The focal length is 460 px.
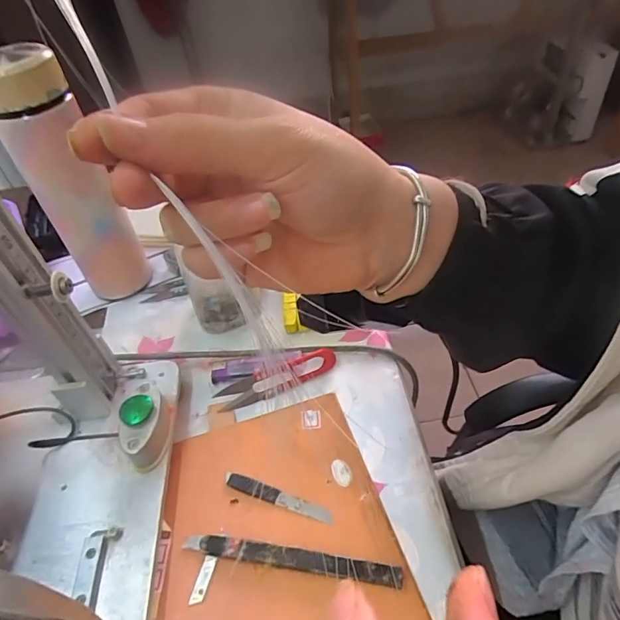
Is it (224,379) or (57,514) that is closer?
(57,514)

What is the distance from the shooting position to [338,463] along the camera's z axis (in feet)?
1.08

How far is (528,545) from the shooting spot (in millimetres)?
365

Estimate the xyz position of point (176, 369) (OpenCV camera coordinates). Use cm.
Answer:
(-11.2, 5.0, 38.2)

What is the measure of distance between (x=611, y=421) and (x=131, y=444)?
0.908 ft

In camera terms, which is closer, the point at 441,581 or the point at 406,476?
the point at 441,581

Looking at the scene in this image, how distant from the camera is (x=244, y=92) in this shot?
0.19 m

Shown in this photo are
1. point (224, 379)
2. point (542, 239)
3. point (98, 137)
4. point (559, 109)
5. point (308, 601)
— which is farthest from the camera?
point (559, 109)

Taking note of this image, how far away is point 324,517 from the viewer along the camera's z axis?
0.30 metres

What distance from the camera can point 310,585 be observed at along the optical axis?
274 millimetres

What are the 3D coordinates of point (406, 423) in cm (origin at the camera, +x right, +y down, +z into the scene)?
(7.3, 8.7, 34.8)

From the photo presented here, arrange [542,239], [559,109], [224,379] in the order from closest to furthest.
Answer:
[542,239] → [224,379] → [559,109]

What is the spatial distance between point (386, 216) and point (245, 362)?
233 mm

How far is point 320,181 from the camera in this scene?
168 millimetres

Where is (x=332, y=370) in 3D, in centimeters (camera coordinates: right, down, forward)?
(1.9, 5.1, 38.3)

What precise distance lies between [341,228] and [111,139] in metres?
0.09

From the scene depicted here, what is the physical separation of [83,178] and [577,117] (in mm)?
1977

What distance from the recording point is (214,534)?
0.30 metres

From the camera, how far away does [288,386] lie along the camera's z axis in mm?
377

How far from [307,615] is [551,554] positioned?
21.1 centimetres

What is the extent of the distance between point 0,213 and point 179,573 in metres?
0.24

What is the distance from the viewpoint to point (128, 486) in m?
0.31

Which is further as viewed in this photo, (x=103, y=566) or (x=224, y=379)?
(x=224, y=379)
